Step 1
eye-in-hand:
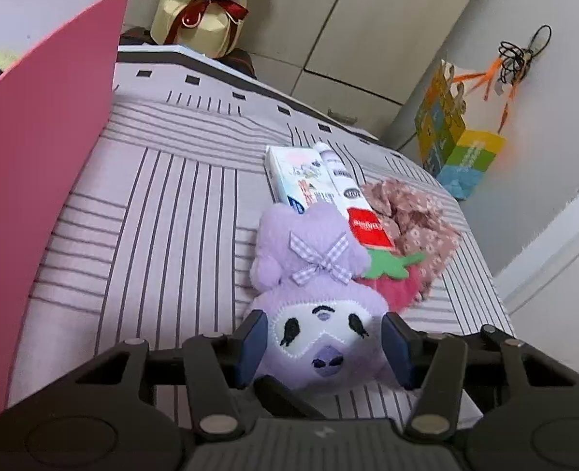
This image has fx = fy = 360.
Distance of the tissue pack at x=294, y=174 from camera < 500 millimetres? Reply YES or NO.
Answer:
YES
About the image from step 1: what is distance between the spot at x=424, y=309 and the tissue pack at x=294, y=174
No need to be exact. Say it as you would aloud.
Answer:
One hundred forty-one millimetres
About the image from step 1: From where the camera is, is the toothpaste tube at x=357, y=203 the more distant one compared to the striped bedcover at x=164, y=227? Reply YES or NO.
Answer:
YES
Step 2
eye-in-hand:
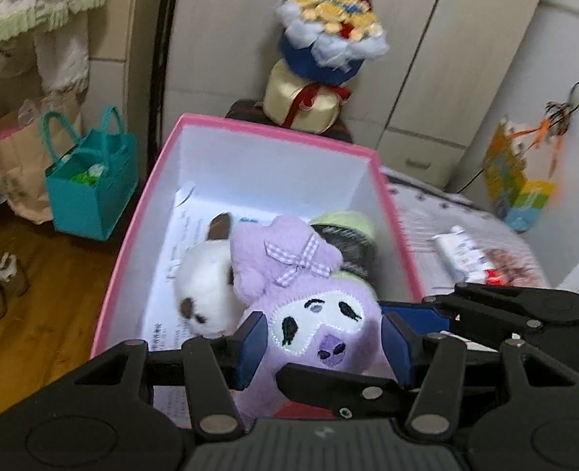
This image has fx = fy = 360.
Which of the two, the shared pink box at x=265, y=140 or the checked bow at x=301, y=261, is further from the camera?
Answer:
The shared pink box
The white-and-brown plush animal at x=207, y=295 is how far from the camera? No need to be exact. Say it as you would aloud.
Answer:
Two hundred fifty-one millimetres
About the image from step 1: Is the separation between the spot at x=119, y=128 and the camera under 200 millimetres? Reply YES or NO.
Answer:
NO
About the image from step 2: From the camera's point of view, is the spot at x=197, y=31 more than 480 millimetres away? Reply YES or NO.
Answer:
YES
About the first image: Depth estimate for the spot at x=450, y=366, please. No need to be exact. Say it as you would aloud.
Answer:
Eighty-two millimetres
